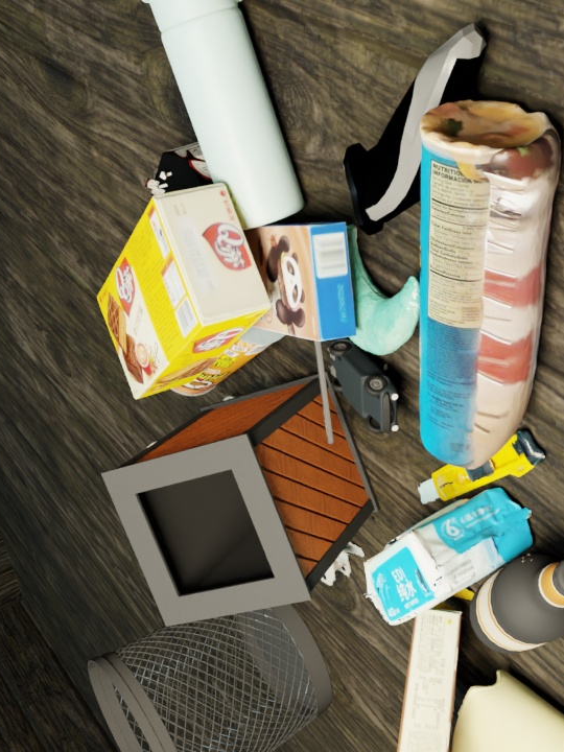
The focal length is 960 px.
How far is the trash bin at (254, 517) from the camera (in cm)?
83.0
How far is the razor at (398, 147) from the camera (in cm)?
59.7
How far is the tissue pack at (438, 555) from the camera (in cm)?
74.1
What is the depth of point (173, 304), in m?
0.787
